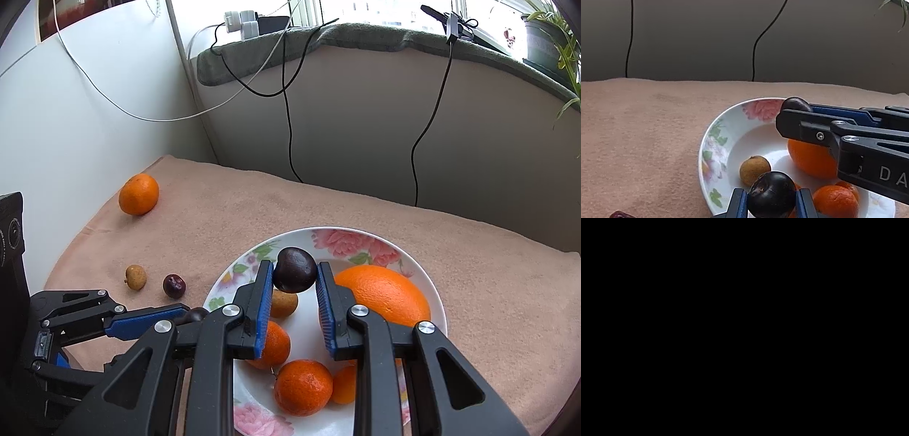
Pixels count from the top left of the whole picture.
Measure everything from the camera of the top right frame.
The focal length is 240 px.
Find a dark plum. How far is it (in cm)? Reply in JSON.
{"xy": [772, 197], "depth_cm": 11.3}
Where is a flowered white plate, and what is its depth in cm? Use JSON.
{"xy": [721, 124], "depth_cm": 20.3}
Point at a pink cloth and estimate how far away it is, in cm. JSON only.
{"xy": [601, 140], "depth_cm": 18.3}
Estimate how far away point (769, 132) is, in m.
0.24
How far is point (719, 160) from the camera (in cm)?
18.5
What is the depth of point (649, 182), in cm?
17.4
